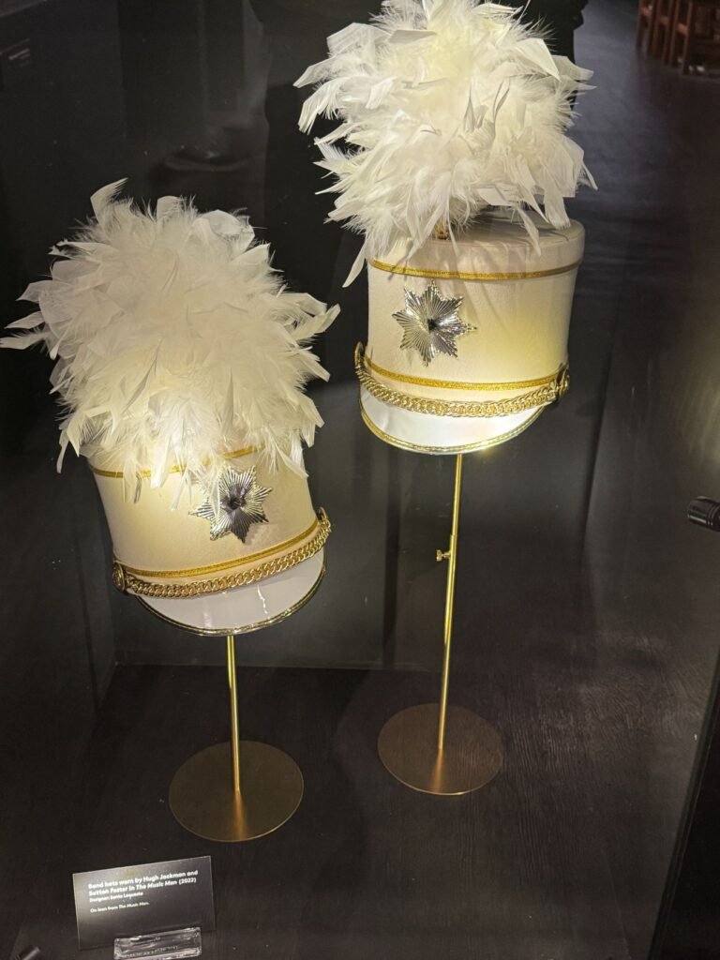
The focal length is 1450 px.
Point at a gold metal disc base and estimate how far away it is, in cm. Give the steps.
Location: (229, 806)
Edge pixels: (170, 802), (302, 782)
Size in pixels = √((302 − 170)² + (802 − 782)²) = 134 px
True size ≈ 14.6 cm
Depth = focal length × true size ÷ size in pixels = 1450 × 14.6 ÷ 134 = 158.0 cm
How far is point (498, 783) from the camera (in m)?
1.636
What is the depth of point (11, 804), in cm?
146.1
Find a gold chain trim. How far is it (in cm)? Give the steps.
Location: (226, 580)
Edge pixels: (120, 590), (323, 546)
Size in pixels = √((323 − 120)² + (590 − 546)²) = 208 px
True size ≈ 19.2 cm
Depth = focal length × true size ÷ size in pixels = 1450 × 19.2 ÷ 208 = 133.8 cm
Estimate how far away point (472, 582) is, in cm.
175.9
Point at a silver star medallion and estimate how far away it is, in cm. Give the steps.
Location: (431, 323)
Edge pixels: (421, 293), (446, 355)
Size in pixels = √((446 − 421)² + (355 − 293)²) = 67 px
True size ≈ 6.1 cm
Depth = focal length × true size ÷ size in pixels = 1450 × 6.1 ÷ 67 = 132.0 cm
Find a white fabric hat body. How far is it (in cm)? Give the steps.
Location: (188, 538)
Edge pixels: (113, 538), (326, 521)
Size in pixels = √((326 − 113)² + (538 − 521)²) = 214 px
True size ≈ 19.5 cm
Depth = focal length × true size ÷ size in pixels = 1450 × 19.5 ÷ 214 = 132.1 cm
